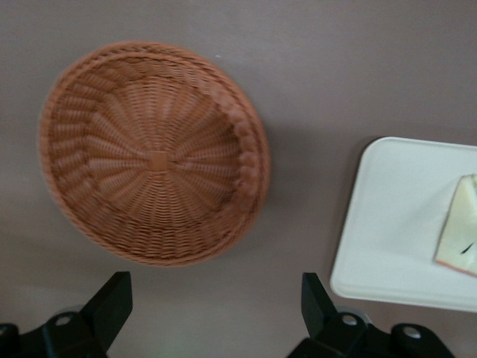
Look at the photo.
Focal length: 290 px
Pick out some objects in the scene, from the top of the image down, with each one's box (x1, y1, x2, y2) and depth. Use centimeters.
brown wicker basket: [40, 42, 270, 266]; 39.6 cm
white plastic tray: [331, 137, 477, 312]; 41.3 cm

